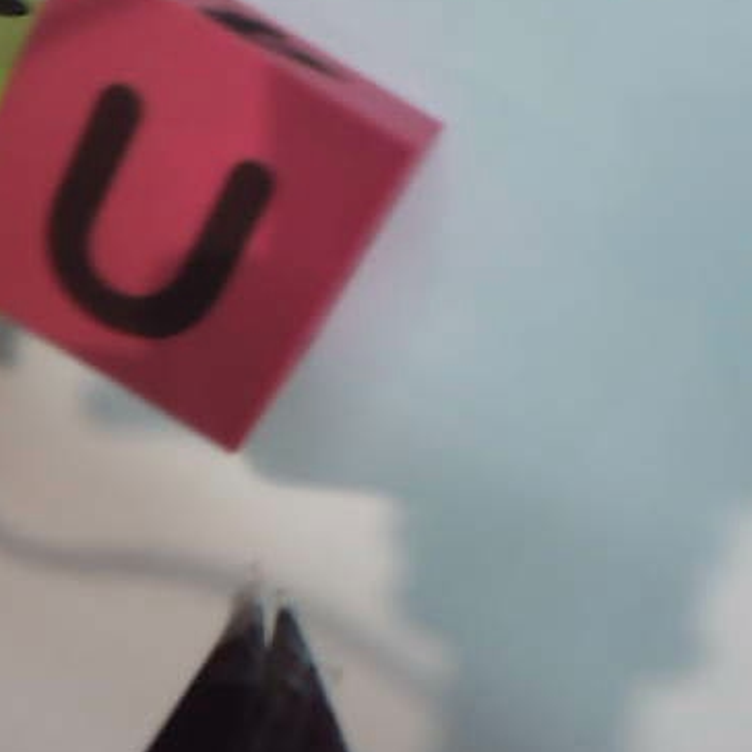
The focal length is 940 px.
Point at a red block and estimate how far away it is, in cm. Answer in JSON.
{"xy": [184, 178], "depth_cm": 12.0}
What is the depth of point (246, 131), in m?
0.117
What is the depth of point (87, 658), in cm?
19.8
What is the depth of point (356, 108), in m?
0.116
